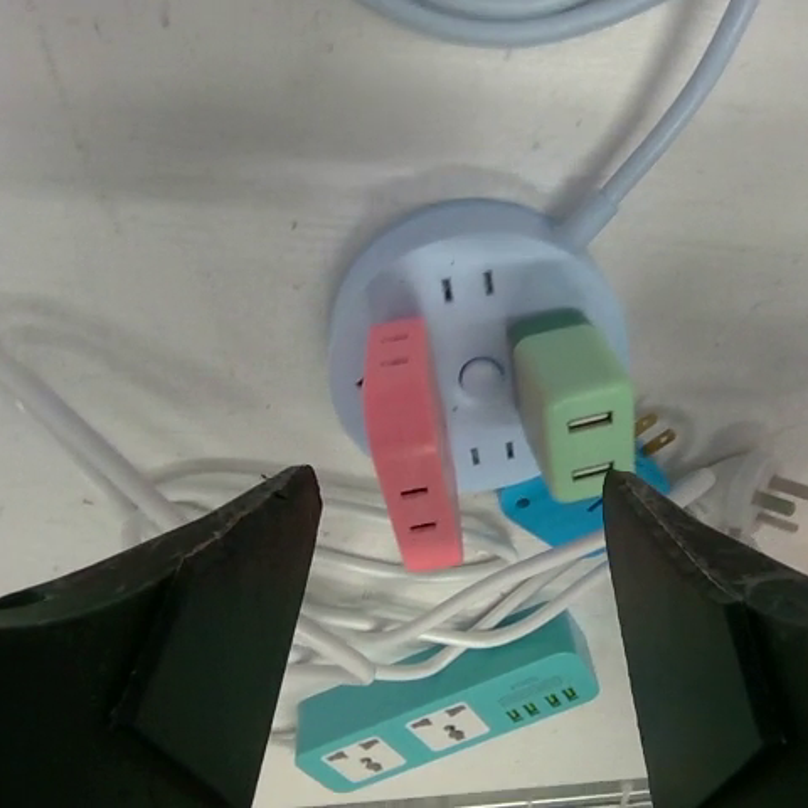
Considering only the green USB charger plug and the teal power strip, is the green USB charger plug in the background or the foreground? Return JSON.
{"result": "the foreground"}
In a depth map from this camera where larger values mean farther, would the pink plug adapter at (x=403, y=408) have a larger value than the teal power strip? Return JSON.
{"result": "no"}
If a scanner read the photo column by column starting from the right, which would it reach first: the green USB charger plug or the pink plug adapter? Return JSON.
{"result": "the green USB charger plug"}
To set a block down between the green USB charger plug and the pink plug adapter in the image, which side of the pink plug adapter should it go on, right or left? Return JSON.
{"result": "right"}
Sorting by position in the frame with the lowest in the image listed first, which of the teal power strip or the green USB charger plug comes first? Return JSON.
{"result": "the teal power strip"}
